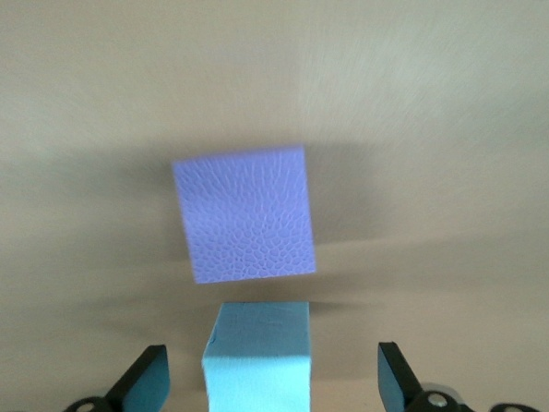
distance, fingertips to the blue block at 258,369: 0.018m
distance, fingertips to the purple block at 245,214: 0.065m
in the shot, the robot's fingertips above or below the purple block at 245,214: below
